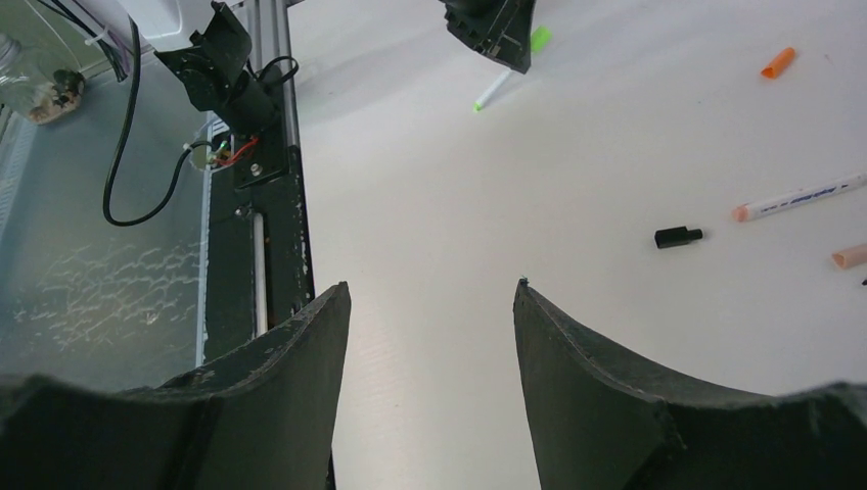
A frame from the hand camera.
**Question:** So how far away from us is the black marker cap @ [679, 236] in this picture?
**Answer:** about 13.9 inches

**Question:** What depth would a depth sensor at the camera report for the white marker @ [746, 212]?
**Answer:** about 13.7 inches

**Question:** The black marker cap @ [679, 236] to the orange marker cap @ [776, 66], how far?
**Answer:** about 7.9 inches

